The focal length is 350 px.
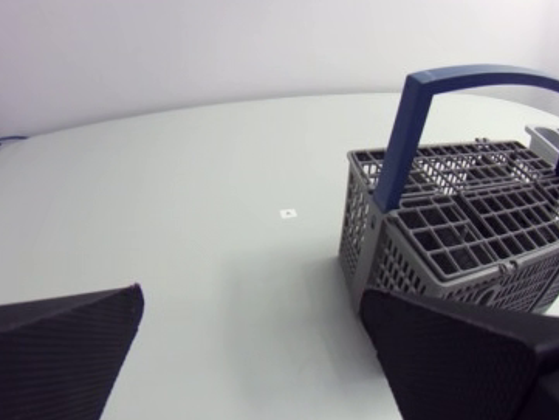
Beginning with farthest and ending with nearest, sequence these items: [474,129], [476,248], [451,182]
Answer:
[474,129]
[451,182]
[476,248]

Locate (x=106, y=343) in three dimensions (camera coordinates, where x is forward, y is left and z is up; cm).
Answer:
(7.7, 4.4, -3.4)

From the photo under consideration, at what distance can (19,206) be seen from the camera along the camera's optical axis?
0.417 metres

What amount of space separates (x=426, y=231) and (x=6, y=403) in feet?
0.697

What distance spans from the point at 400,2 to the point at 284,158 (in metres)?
0.476

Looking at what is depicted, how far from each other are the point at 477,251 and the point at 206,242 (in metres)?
0.268

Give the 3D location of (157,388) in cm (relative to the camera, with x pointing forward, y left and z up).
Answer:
(23.7, 9.3, -14.0)

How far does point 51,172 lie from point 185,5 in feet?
1.260

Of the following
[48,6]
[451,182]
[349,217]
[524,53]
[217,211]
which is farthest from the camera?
[524,53]

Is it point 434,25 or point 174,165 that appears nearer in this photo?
point 174,165

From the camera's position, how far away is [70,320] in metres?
0.063

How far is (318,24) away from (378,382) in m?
0.642

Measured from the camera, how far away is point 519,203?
0.233 m

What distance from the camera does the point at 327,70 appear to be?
0.708 meters

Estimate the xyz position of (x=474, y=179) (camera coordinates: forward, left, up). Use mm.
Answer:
(253, -158, 24)

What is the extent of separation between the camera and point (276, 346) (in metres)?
0.273

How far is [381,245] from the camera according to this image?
0.771ft

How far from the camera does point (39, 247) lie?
0.354m

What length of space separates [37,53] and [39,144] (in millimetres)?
188

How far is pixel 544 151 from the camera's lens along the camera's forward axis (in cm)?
48.3

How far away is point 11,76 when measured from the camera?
1.722 ft

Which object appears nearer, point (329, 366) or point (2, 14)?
point (329, 366)

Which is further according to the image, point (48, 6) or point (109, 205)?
point (48, 6)
